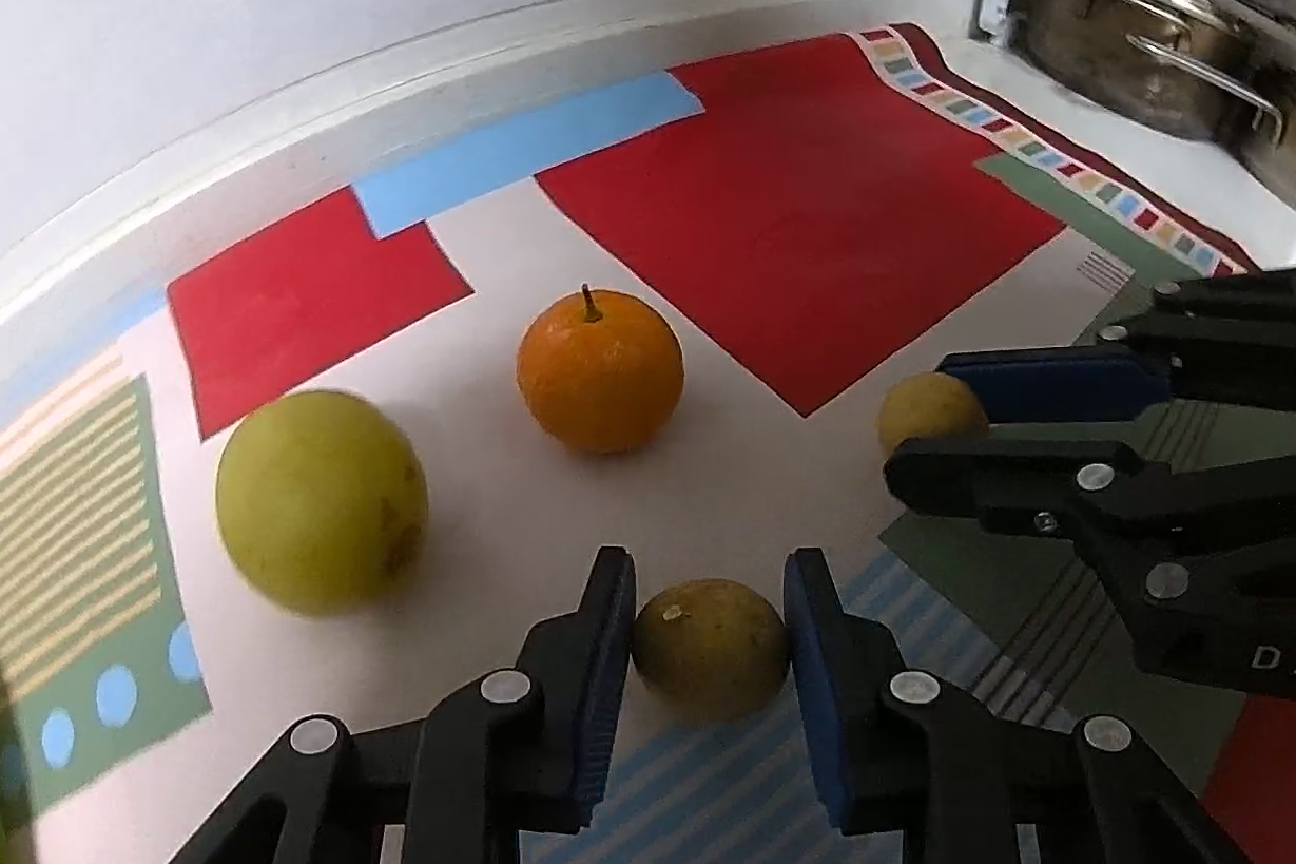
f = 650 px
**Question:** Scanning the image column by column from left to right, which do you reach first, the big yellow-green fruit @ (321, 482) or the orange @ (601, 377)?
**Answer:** the big yellow-green fruit

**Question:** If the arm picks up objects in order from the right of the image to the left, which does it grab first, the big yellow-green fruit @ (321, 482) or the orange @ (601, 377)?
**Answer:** the orange

